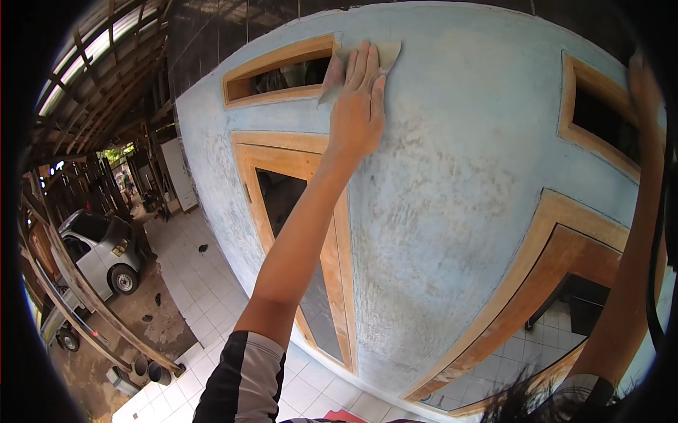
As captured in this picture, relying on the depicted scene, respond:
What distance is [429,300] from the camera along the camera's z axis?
44.4 centimetres

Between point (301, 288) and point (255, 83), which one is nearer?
point (301, 288)

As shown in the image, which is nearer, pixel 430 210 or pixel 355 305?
pixel 430 210

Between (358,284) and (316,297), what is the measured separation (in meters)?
0.332

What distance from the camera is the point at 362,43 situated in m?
0.249

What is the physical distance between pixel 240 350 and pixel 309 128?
0.405 m

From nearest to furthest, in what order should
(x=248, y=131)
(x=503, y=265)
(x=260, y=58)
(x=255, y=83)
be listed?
1. (x=503, y=265)
2. (x=260, y=58)
3. (x=248, y=131)
4. (x=255, y=83)

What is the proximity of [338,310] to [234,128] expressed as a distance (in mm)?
730

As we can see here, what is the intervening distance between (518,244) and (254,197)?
74.9 centimetres

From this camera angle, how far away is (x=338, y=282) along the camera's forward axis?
648 millimetres

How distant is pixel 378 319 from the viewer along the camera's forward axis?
2.037ft

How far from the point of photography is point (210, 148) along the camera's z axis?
0.761 m

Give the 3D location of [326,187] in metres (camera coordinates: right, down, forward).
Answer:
(-0.032, -0.039, 0.289)

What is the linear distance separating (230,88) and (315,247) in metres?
0.596

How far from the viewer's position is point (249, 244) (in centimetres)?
100.5

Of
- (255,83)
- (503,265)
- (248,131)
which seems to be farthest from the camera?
(255,83)

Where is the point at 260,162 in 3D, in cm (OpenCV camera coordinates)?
(-25.8, -15.5, 57.0)

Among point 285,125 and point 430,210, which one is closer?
point 430,210

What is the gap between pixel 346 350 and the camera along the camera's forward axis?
101.0 centimetres

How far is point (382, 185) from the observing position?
37.4cm

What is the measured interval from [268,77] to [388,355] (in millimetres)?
1126

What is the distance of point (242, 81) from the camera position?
0.526 metres

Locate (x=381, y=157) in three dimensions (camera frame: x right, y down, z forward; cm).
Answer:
(5.1, -9.7, 34.9)
